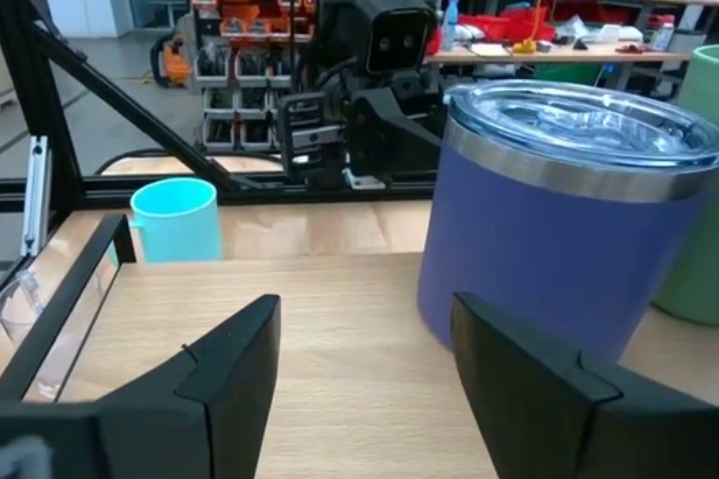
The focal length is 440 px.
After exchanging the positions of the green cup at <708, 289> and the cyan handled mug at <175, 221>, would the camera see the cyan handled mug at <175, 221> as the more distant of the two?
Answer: no
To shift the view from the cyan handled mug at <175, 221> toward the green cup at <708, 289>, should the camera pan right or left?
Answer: right
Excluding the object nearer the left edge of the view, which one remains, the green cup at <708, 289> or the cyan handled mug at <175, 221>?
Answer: the green cup
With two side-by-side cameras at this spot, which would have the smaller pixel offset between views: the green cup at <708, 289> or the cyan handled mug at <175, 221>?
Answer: the cyan handled mug
